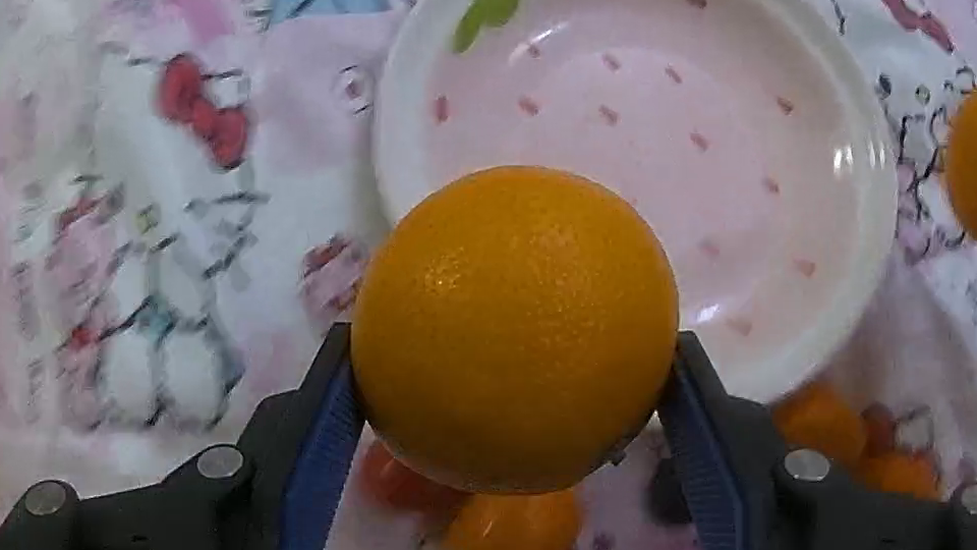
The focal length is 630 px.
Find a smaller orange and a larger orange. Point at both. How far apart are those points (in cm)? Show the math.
Smaller orange: at (505, 543), depth ≈ 16.1 cm
Larger orange: at (516, 313), depth ≈ 9.0 cm
Offset in the image plane ≈ 8.5 cm
Depth offset = 16.1 - 9.0 = 7.1 cm
Straight-line distance = √(offset in the image plane² + depth offset²) = √(8.5² + 7.1²) = 11.1 cm
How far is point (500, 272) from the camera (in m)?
0.092
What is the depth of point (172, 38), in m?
0.208
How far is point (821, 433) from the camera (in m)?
0.182
